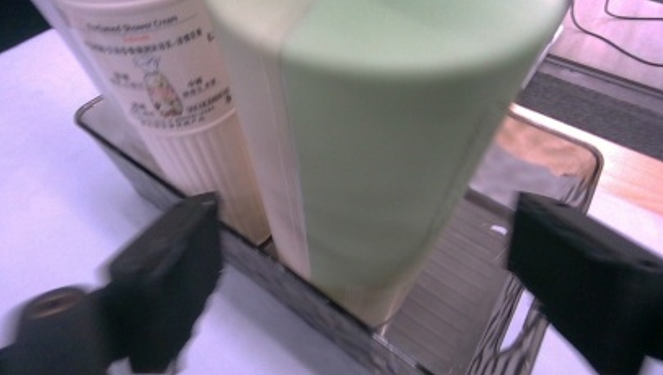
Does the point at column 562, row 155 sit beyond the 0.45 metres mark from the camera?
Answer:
No.
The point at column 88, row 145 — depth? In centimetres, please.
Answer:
It's about 29.3 centimetres away.
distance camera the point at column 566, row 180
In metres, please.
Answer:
It's about 0.215 metres away.
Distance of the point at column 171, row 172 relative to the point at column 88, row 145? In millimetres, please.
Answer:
The distance is about 181 millimetres.
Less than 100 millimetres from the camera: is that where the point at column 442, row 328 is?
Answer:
No.
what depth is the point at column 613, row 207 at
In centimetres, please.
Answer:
It's roughly 25.8 centimetres from the lens.
